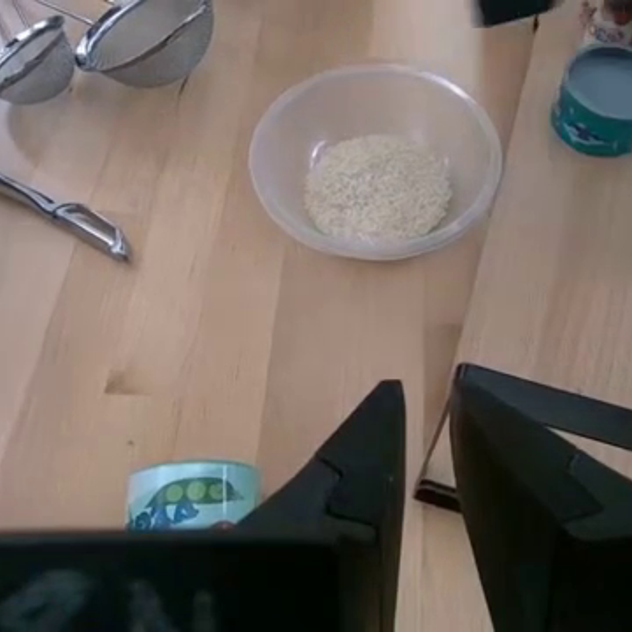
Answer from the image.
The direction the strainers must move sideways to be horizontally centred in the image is right.
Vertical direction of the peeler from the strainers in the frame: down
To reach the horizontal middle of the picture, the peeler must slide right.
